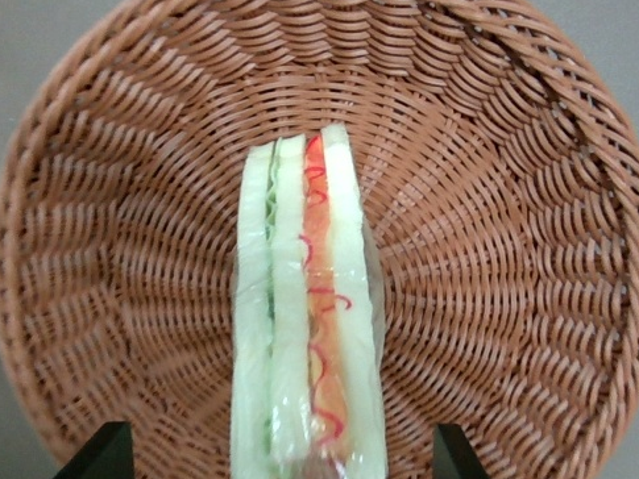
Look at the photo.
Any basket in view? yes
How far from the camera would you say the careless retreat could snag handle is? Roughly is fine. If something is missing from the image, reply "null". null
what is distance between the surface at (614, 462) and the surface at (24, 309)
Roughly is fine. 32cm
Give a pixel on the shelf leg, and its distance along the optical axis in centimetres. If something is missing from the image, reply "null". null
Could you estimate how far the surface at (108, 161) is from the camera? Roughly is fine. 25cm
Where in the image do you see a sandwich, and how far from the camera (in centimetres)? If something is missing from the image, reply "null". (305, 313), 18cm
